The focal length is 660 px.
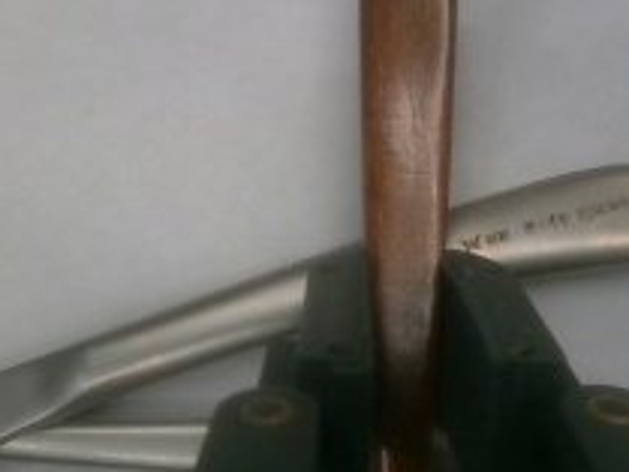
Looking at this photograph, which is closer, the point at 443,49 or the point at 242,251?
the point at 443,49

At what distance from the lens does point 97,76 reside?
0.130 m

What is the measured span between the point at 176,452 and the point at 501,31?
9.5 cm

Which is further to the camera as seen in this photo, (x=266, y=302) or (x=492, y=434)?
(x=266, y=302)

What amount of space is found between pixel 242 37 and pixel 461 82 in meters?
0.043

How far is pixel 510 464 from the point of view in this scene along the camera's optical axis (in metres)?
0.068

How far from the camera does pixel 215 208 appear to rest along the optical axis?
4.87 inches

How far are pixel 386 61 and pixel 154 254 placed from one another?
0.195 feet

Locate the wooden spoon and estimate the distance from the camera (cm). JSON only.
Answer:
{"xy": [404, 154], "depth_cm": 9.0}

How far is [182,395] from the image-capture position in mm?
118

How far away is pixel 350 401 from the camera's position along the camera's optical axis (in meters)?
0.069

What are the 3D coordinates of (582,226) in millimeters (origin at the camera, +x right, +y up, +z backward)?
(46, 1, -109)

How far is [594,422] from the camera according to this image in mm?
62

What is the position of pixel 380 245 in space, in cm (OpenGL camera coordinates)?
(0.9, -0.1, -9.1)

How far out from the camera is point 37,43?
0.133 meters

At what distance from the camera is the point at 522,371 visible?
0.067 m

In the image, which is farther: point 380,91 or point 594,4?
point 594,4

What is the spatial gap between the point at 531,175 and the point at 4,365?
0.340 ft
